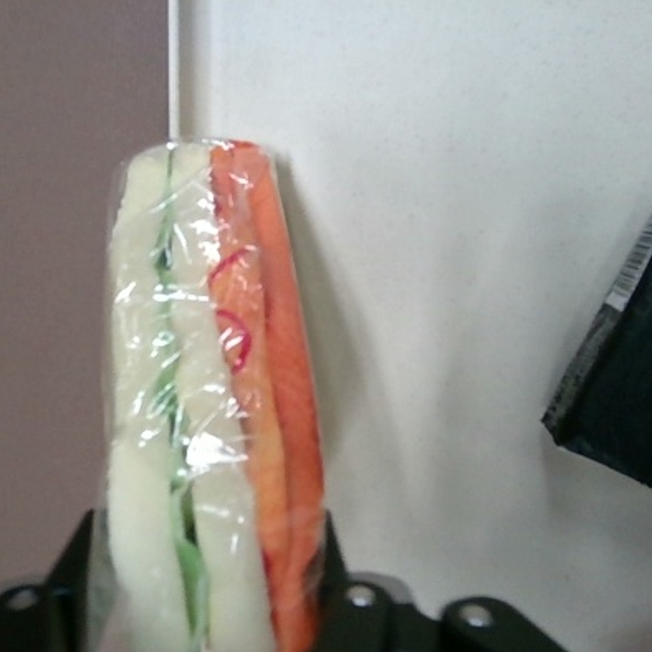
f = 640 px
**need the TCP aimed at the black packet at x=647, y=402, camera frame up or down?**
up

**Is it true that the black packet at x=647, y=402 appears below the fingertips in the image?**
no

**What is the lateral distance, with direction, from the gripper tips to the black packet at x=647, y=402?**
right 4.2 inches

